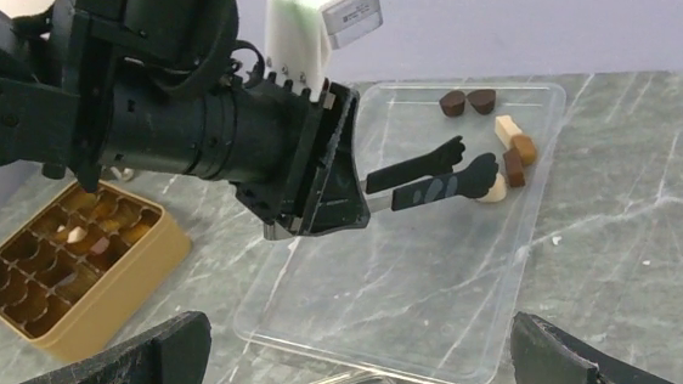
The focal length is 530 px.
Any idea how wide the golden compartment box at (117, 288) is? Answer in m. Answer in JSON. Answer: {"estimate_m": 0.183}
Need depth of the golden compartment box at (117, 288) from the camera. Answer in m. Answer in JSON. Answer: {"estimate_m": 0.528}
